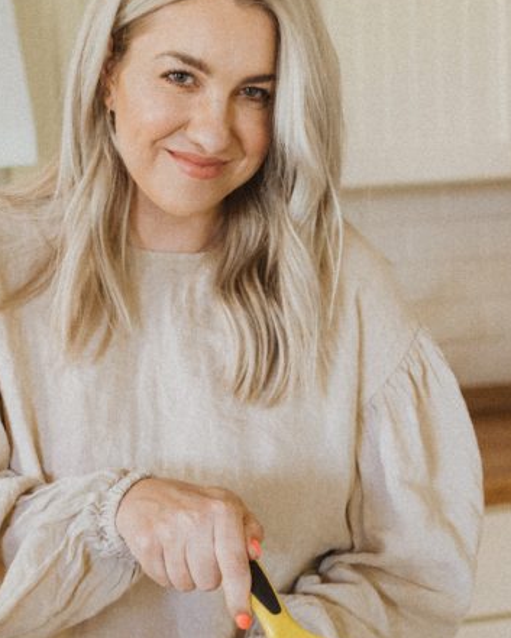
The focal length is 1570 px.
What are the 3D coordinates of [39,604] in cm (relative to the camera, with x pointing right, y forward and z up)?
(-17, 125, -23)

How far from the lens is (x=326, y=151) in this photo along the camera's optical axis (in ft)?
4.73

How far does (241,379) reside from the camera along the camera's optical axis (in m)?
1.42

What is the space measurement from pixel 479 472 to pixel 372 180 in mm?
1390

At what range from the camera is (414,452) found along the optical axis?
143 cm

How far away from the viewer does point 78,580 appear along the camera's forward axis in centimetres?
125

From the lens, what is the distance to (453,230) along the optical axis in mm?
3132

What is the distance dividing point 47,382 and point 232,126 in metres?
0.28

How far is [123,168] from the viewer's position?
4.83 feet

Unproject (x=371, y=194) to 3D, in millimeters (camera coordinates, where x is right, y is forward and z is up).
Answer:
(221, 3042, 237)

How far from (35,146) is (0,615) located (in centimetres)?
129

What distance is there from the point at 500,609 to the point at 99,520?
4.51 ft

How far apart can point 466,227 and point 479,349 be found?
0.25m

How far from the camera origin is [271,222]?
1.49 meters

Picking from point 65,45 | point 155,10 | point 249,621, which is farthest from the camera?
point 65,45

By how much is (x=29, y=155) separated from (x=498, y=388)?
3.83 feet

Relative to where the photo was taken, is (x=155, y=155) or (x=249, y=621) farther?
(x=155, y=155)

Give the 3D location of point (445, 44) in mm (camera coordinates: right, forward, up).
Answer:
(327, 2776, 474)

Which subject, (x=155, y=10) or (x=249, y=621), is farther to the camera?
(x=155, y=10)

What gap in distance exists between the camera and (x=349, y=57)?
2725 mm

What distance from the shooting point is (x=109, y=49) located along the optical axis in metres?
1.42

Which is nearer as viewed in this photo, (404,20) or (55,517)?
(55,517)

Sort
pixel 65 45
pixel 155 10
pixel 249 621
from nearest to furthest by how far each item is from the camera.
pixel 249 621
pixel 155 10
pixel 65 45
